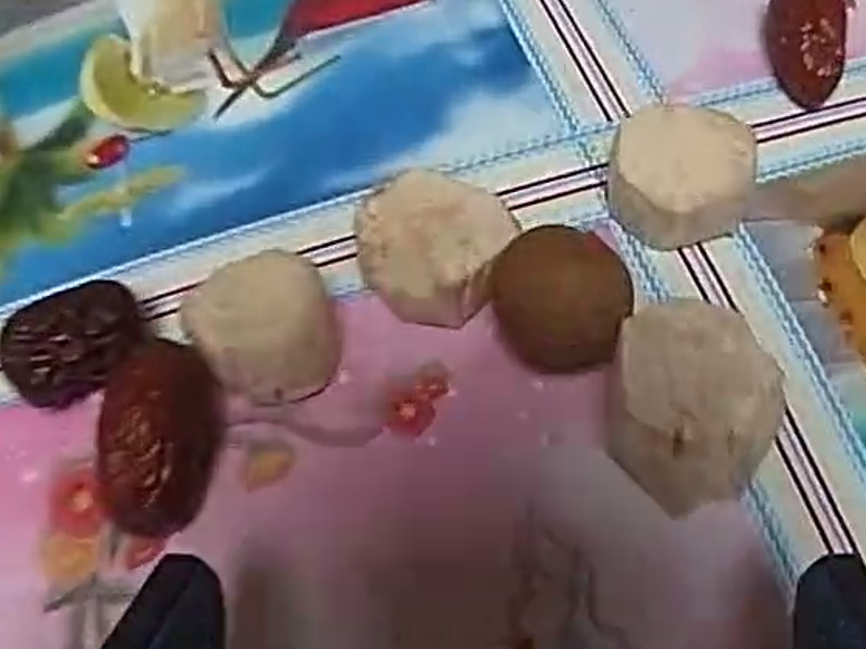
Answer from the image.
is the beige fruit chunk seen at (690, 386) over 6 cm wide no
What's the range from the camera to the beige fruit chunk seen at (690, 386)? 13.2 cm
